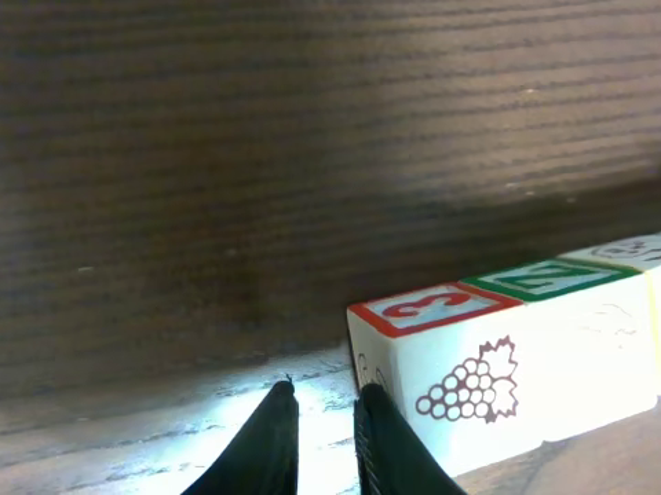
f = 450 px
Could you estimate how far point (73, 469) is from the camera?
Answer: 4.0 inches.
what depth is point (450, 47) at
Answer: 4.2 inches.
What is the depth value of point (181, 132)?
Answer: 3.8 inches.
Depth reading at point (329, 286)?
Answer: 4.3 inches.
